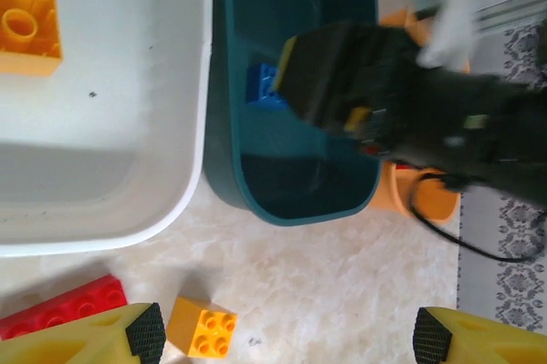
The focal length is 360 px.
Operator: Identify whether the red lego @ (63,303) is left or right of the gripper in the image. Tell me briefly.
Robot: Left.
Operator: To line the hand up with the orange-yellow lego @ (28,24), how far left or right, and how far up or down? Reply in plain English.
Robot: Needs 0.13 m to the left and 0.07 m up to point at the orange-yellow lego @ (28,24).
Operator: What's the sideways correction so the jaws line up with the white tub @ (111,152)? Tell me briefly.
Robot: Should be 0.12 m to the left.
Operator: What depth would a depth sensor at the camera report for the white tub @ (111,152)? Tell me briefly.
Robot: About 0.24 m from the camera.
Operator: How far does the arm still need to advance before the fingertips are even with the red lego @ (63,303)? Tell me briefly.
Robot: 0.09 m along the approach axis.
